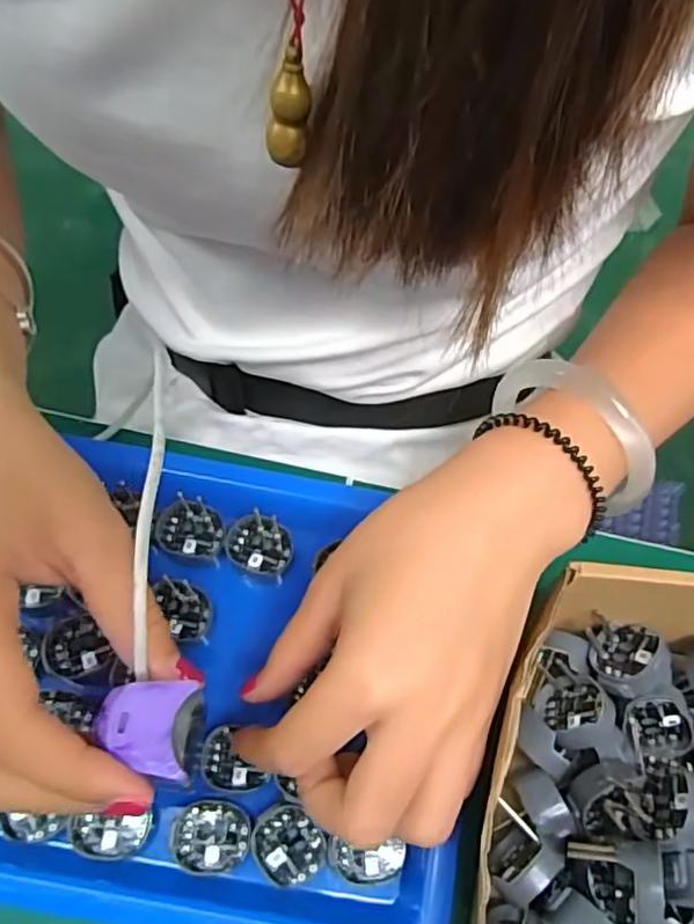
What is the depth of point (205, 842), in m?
0.244
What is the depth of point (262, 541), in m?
0.286
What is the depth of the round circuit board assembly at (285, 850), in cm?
24.7
